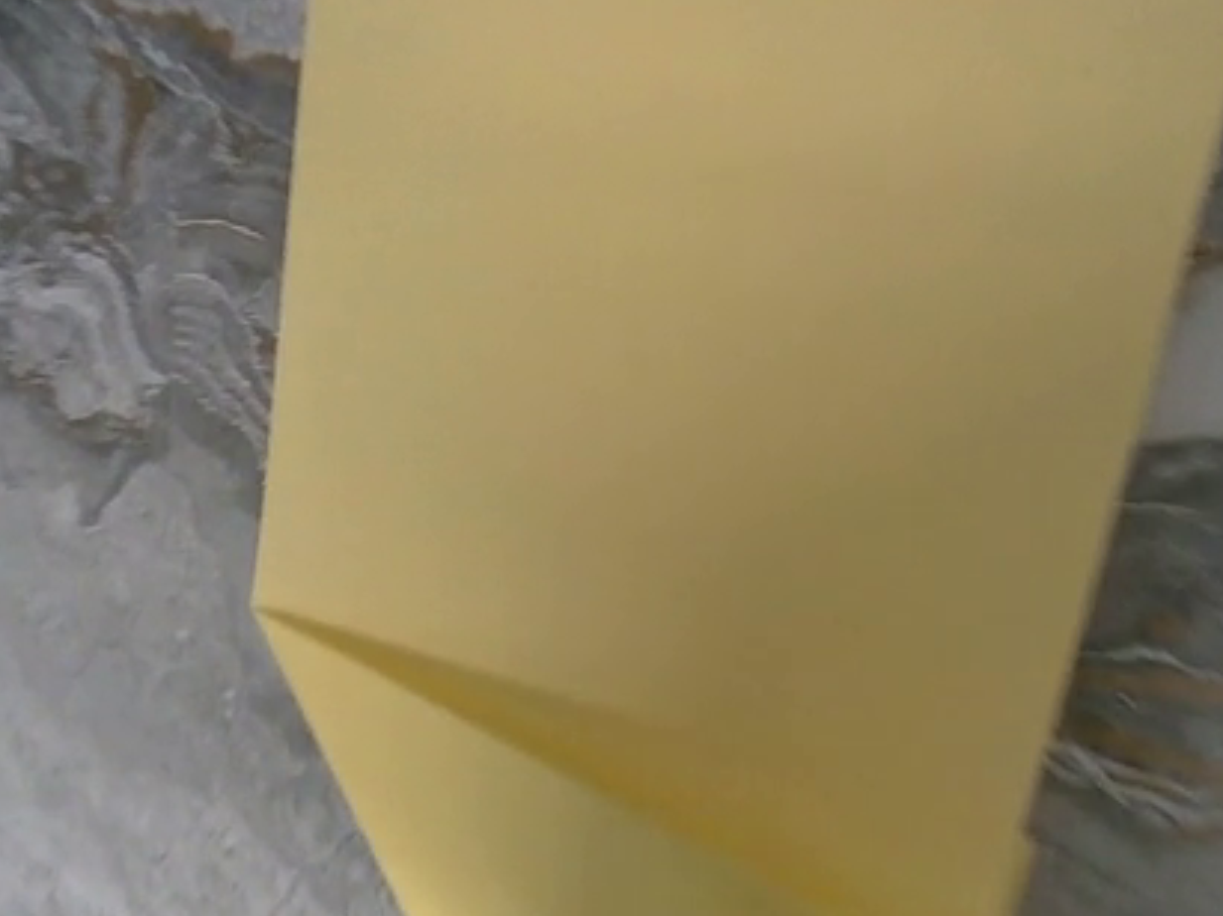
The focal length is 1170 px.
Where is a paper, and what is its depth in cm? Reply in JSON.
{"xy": [739, 245], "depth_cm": 12.1}
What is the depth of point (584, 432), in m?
0.130
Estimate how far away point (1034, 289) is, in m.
0.109
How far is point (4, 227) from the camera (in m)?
0.167
